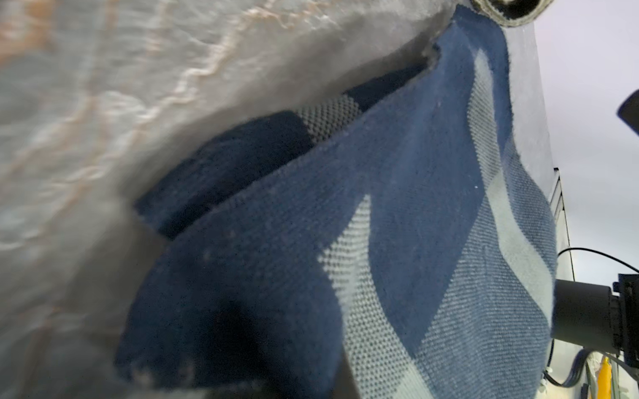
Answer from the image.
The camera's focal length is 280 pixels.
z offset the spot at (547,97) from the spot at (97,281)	43 cm
